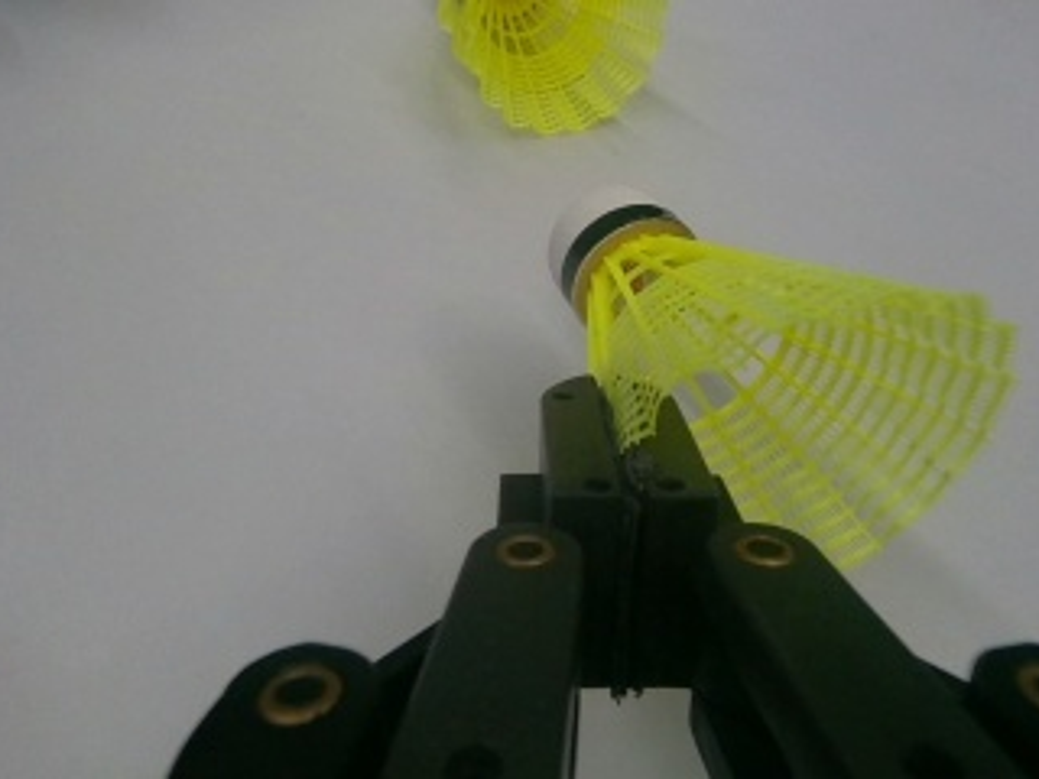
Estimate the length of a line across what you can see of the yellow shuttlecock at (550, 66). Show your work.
Physical size ≈ 6.0 cm
Edges: (465, 66), (647, 66)
Size in the image = 647 - 465 = 182 px
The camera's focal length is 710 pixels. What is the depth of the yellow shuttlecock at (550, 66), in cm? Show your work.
Distance from the camera = focal length · physical size / size in the image = 710 · 6.0 / 182 = 23.4 cm
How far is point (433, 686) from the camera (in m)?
0.05
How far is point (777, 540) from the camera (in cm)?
7.3
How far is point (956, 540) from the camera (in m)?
0.15
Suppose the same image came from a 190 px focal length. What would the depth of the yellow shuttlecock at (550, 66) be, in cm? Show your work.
Distance from the camera = focal length · physical size / size in the image = 190 · 6.0 / 182 = 6.3 cm
